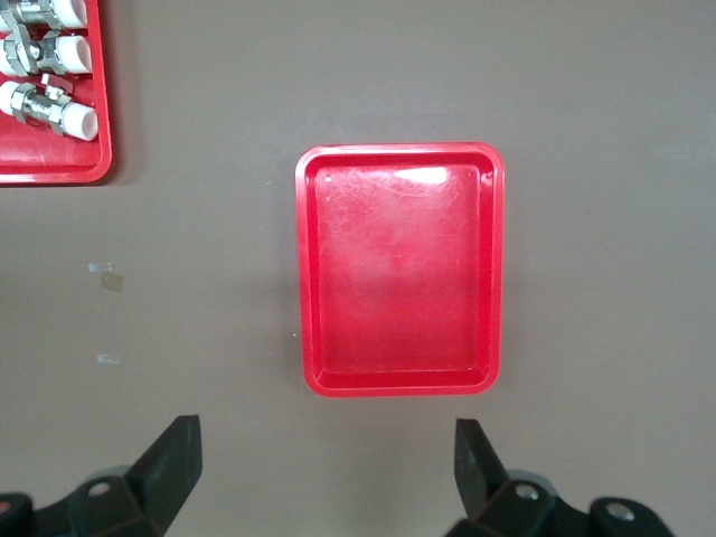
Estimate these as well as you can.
<question>Which is the more distant of the spot at [322, 118] and the spot at [130, 515]?</question>
<answer>The spot at [322, 118]</answer>
<question>What distance is the spot at [646, 44] from the camera at?</question>
<answer>54.7 centimetres</answer>
<question>Can you estimate how far the spot at [322, 118] is from the spot at [295, 483]?</question>
<answer>52.4 centimetres</answer>
<question>What distance separates the spot at [575, 293] from the spot at [602, 312]?</question>
<answer>4.8 centimetres</answer>
